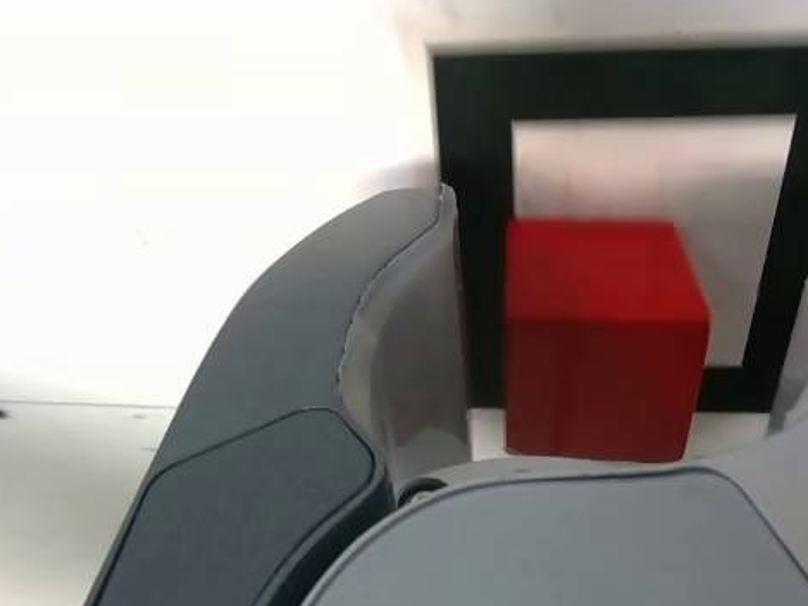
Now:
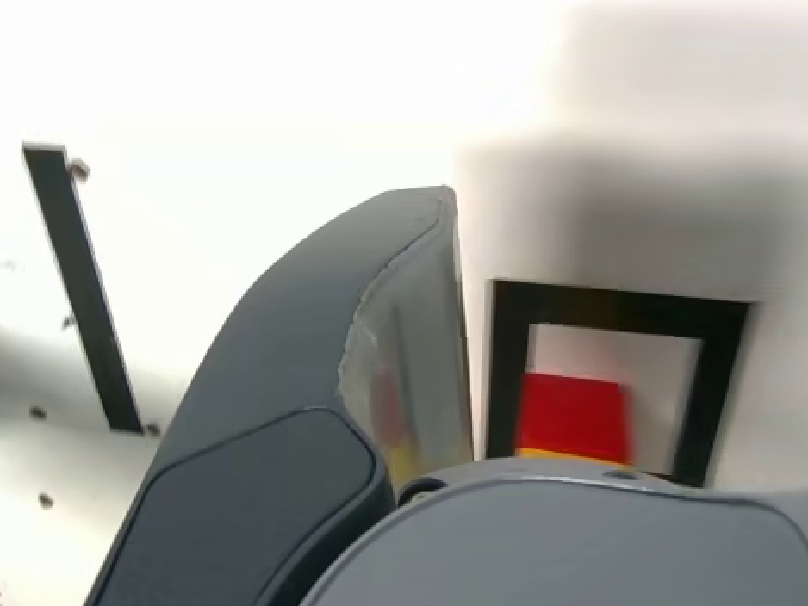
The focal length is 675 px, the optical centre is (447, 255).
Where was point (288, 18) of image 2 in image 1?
out of view
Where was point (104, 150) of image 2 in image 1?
out of view
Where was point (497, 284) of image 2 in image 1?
[449, 61]
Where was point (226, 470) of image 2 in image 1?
on the gripper
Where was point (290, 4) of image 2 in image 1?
out of view
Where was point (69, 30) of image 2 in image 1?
out of view
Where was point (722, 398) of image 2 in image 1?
out of view
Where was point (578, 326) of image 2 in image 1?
[593, 121]
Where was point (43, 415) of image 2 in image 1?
out of view
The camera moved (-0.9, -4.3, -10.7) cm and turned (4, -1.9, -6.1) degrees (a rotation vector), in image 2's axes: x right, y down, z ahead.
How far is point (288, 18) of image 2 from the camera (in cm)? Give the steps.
Same point in image 1: out of view, so can't triangulate
Depth ≈ 22.5 cm
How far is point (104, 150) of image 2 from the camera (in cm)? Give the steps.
Same point in image 1: out of view, so can't triangulate
Depth ≈ 26.2 cm
